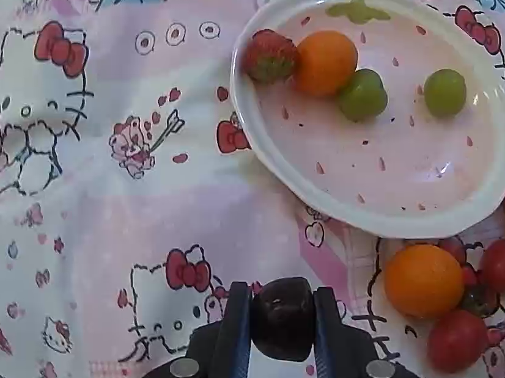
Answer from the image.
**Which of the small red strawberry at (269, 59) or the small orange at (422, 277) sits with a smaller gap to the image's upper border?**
the small red strawberry

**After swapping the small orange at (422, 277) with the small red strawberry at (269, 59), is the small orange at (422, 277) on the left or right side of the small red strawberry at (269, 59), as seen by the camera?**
left

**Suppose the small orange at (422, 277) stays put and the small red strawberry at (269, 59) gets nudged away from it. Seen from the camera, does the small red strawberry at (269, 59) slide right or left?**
left

